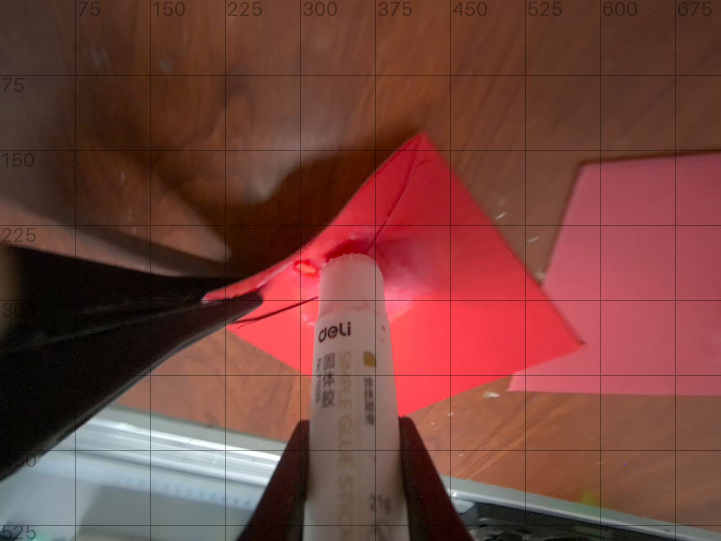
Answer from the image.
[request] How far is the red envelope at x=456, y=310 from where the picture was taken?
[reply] About 12.6 cm from the camera.
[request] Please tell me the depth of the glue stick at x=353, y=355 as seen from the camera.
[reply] Somewhere near 8.1 cm.
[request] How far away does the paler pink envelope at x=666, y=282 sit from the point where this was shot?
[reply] Maybe 11.4 cm.
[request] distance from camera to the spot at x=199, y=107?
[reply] Depth: 8.5 cm.
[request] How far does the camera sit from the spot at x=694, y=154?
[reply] The spot at x=694, y=154 sits about 8.6 cm away.
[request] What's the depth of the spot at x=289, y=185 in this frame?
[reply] 9.8 cm or so.
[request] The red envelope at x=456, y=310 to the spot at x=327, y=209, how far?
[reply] Approximately 6.6 cm.
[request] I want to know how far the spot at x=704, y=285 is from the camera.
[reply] 11.4 cm.
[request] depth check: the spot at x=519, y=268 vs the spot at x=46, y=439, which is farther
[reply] The spot at x=519, y=268, I'd say.
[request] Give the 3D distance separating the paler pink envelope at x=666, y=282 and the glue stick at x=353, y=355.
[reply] About 12.2 cm, straight-line.
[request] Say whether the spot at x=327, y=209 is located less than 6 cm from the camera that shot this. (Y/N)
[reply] N
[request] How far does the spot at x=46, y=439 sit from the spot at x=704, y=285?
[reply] About 20.5 cm apart.
